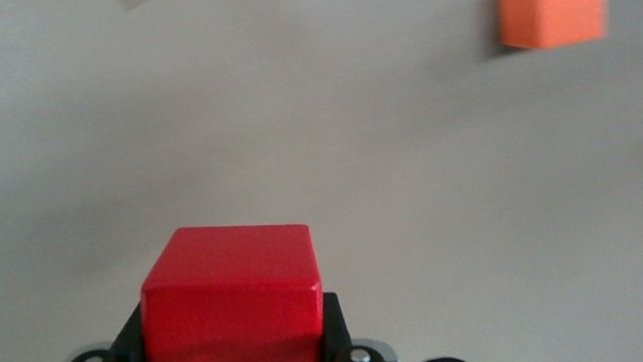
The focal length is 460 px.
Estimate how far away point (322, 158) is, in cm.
38.4
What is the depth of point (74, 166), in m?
0.363
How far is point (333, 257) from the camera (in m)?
0.412
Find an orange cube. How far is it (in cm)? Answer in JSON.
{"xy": [552, 11], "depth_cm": 32.0}
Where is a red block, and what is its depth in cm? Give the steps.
Location: (233, 294)
Opposite edges: (143, 323), (321, 323)
Span in the image = 321 - 143 = 178 px
True span ≈ 5.0 cm
Distance from the camera = focal length · true span / span in the image = 460 · 5.0 / 178 = 12.9 cm
